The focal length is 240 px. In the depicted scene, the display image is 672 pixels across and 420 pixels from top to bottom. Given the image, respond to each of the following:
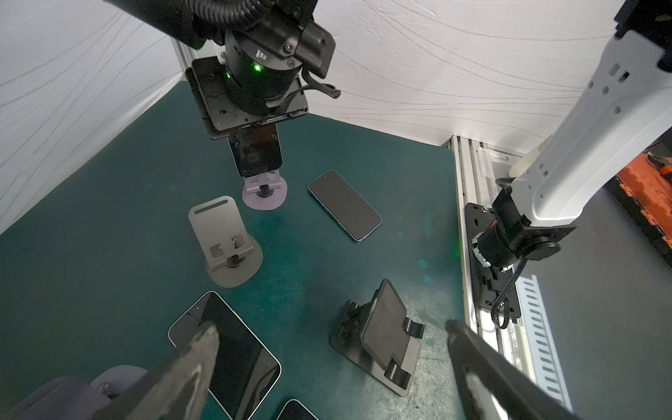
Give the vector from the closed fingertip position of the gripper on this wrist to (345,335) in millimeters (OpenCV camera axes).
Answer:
(18, 123, 234)

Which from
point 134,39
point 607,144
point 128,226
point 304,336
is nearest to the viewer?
point 607,144

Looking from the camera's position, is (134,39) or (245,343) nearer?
(245,343)

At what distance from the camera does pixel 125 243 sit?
1.211 feet

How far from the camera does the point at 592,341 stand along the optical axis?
36.5cm

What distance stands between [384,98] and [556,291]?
0.496 m

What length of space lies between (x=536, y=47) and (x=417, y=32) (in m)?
0.221

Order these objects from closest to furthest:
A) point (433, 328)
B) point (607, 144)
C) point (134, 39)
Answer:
point (607, 144), point (433, 328), point (134, 39)

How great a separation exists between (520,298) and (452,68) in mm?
435

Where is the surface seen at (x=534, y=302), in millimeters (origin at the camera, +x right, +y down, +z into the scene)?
(336, 155, 390)

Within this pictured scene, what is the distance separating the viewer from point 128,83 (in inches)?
19.79

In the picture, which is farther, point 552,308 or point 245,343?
point 552,308

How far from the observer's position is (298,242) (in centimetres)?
40.4

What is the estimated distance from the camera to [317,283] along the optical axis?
36.9 cm

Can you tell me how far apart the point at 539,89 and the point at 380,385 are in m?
0.607

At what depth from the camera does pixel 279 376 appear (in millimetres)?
299

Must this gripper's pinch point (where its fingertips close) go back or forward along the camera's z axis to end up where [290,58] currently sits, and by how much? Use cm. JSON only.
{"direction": "forward", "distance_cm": 5.8}

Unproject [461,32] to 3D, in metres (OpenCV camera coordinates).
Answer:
(0.248, -0.306, 0.452)

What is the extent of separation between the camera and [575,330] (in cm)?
37.2

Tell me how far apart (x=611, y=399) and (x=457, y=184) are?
0.367 m

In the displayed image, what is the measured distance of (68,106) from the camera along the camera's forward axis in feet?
1.353

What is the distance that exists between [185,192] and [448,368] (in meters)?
0.500

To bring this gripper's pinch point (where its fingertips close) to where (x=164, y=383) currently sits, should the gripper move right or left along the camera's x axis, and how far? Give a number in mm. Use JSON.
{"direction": "left", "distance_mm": 47}

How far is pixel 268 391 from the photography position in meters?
0.290

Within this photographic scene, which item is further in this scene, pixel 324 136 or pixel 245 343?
pixel 324 136

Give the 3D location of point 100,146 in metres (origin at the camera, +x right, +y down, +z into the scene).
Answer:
(-0.467, -0.107, 0.473)

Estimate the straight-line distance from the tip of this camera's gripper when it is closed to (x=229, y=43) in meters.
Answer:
0.172
